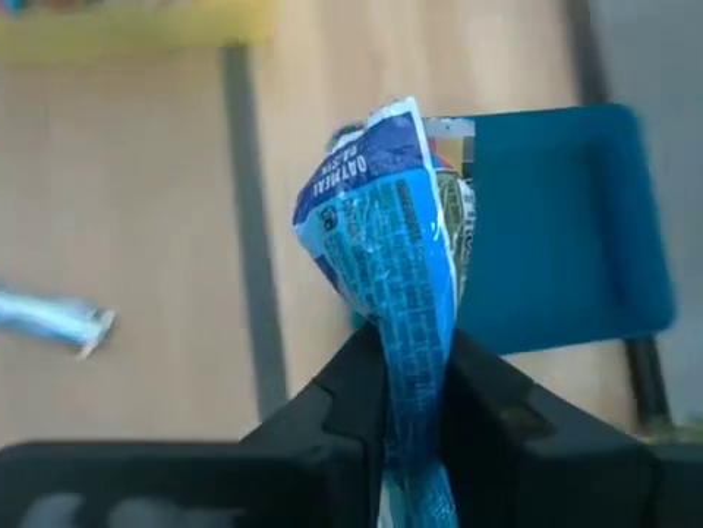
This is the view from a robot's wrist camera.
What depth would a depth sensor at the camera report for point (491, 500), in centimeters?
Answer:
about 7 centimeters
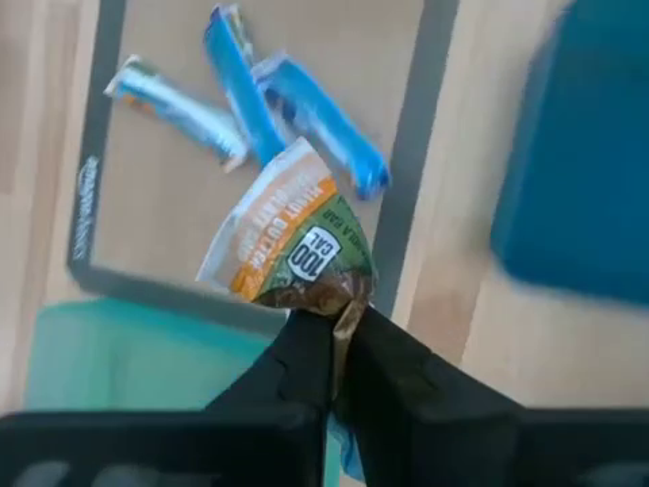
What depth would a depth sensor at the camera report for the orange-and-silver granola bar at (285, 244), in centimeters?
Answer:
about 9 centimeters
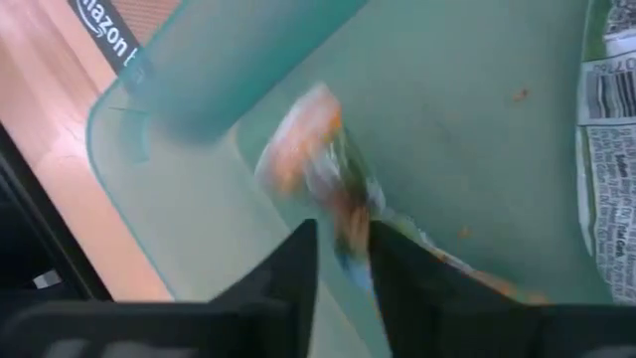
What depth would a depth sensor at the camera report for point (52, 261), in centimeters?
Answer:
about 23 centimeters
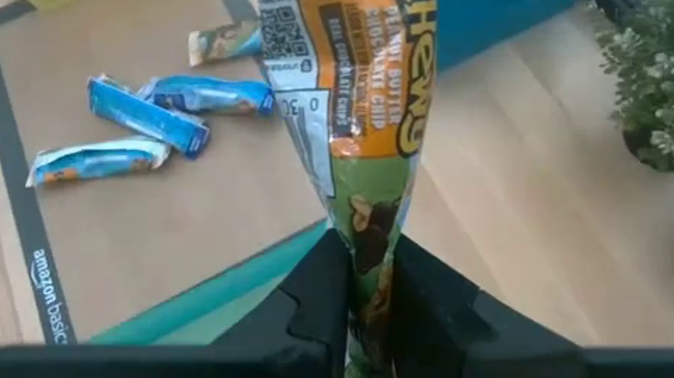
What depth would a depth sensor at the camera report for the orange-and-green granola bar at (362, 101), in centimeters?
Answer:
about 8 centimeters
